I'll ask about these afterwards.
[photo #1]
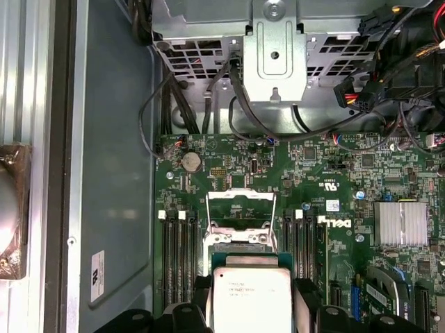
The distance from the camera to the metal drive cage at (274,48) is 0.21 m.
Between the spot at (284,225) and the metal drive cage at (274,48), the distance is 0.16 m.
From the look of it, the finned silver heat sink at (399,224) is 0.26 m from the camera.
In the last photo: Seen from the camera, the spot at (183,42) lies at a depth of 0.22 m.
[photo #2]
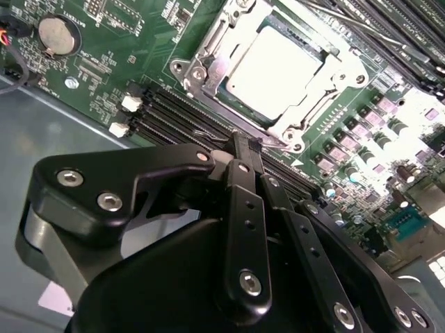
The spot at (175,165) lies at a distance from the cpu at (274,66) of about 0.09 m.
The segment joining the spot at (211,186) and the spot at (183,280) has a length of 0.05 m.
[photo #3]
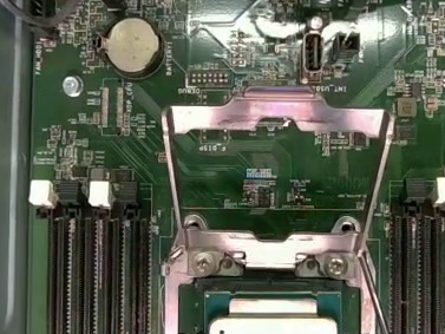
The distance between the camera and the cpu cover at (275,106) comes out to 0.17 m.
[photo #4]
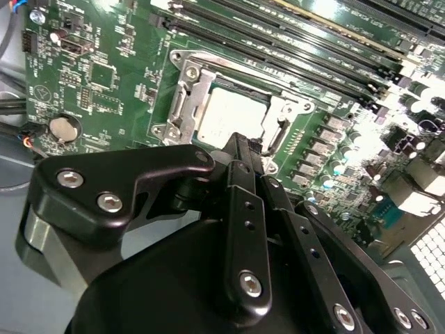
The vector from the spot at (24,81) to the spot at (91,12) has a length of 0.09 m.
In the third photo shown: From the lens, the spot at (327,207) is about 0.17 m away.
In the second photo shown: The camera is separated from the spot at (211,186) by 0.11 m.
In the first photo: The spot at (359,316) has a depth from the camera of 0.27 m.
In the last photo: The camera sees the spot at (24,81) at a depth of 0.21 m.
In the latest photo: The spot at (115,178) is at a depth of 0.08 m.
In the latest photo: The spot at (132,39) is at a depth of 0.17 m.
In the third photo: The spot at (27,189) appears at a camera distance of 0.18 m.
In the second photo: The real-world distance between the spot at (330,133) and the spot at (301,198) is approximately 0.05 m.
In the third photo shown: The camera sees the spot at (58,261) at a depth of 0.17 m.
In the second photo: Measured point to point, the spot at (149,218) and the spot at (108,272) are 0.04 m apart.
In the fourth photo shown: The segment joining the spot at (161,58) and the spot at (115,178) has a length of 0.12 m.
